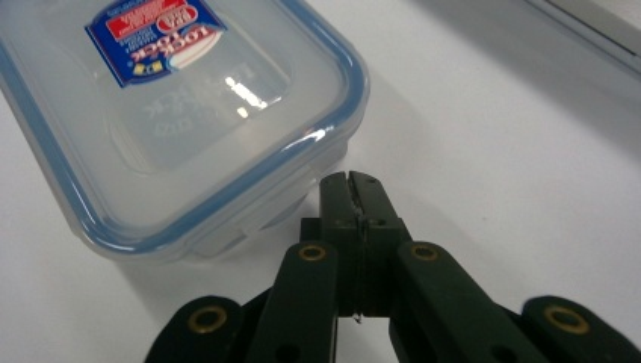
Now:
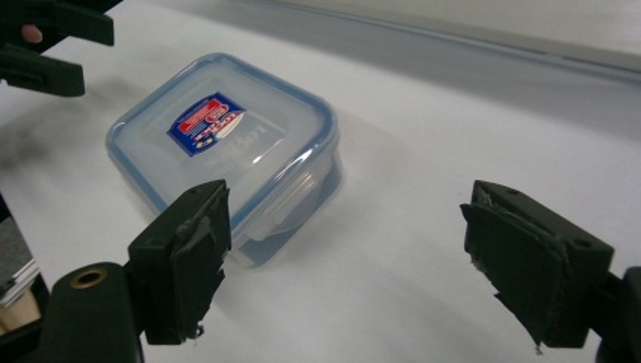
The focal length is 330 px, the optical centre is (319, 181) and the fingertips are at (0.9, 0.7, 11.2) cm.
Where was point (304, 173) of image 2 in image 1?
[306, 166]
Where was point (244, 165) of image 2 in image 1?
[210, 129]
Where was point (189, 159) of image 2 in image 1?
[119, 91]
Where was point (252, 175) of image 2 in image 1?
[221, 149]
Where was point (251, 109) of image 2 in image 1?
[236, 30]
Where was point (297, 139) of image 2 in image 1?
[302, 106]
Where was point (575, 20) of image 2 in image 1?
out of view
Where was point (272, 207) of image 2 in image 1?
[246, 213]
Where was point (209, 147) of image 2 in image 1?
[155, 78]
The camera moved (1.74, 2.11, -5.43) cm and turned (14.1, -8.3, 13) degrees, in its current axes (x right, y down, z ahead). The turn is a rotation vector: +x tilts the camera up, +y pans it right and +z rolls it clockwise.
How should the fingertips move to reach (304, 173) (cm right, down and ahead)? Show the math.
In image 1: (306, 166)
Lens distortion: small
With the camera's turn undone = (306, 166) rotated by (-14.1, 8.3, -13) degrees = (360, 246)
Disparity in y = 246 - 173 = 73 px
Pixels from centre = 246 - 181 = 65 px
Depth = (focal length * move down - pixels from centre * move ahead) / disparity = (330 * 2.11 - 65 * (-5.43)) / 73 = (696.3 - (-352.95)) / 73 = 1049.25 / 73 = 14.4 cm
Right of the camera = (x - centre x) * depth / focal length = (304 - 319) * 14.4 / 330 = -0.7 cm
Down from the camera = (y - centre y) * depth / focal length = (173 - 181) * 14.4 / 330 = -0.3 cm
From the fingertips = (right, down, depth) - fingertips = (-0.7, -0.3, 14.4) - (0.9, 0.7, 11.2) = (-1.6, -1.0, 3.2) cm
Is that point where the fingertips would close? no
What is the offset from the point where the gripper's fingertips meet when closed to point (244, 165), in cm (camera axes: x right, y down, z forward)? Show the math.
In image 1: (210, 129)
Lens distortion: small
With the camera's turn undone = (210, 129) rotated by (-14.1, 8.3, -13) degrees = (261, 230)
Disparity in y = 230 - 165 = 65 px
Pixels from centre = 230 - 181 = 49 px
Depth = (focal length * move down - pixels from centre * move ahead) / disparity = (330 * 2.11 - 49 * (-5.43)) / 65 = (696.3 - (-266.07)) / 65 = 962.37 / 65 = 14.8 cm
Right of the camera = (x - centre x) * depth / focal length = (244 - 319) * 14.8 / 330 = -3.4 cm
Down from the camera = (y - centre y) * depth / focal length = (165 - 181) * 14.8 / 330 = -0.7 cm
From the fingertips = (right, down, depth) - fingertips = (-3.4, -0.7, 14.8) - (0.9, 0.7, 11.2) = (-4.3, -1.4, 3.6) cm
Is that point where the fingertips would close? no
